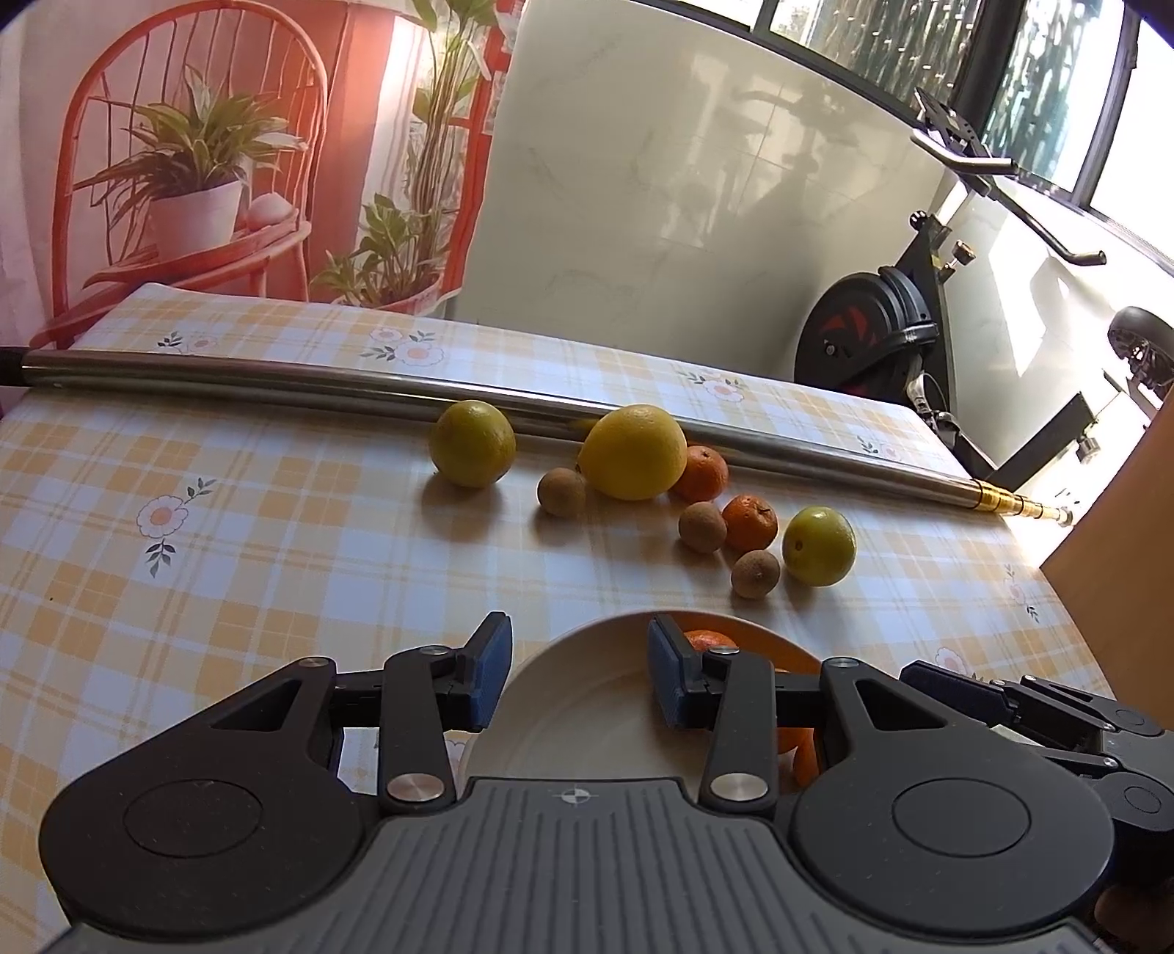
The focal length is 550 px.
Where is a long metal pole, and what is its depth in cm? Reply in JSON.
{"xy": [181, 376], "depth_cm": 28.6}
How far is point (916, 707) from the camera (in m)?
0.07
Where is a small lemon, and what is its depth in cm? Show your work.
Pixel: (470, 442)
Opposite edges: (442, 475), (503, 413)
Apparent size = √((503 - 442)² + (475 - 413)²) = 87 px
True size ≈ 4.7 cm
Depth = focal length · true size / apparent size = 550 · 4.7 / 87 = 29.7 cm
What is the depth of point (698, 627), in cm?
24.1
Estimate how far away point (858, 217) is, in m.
1.30
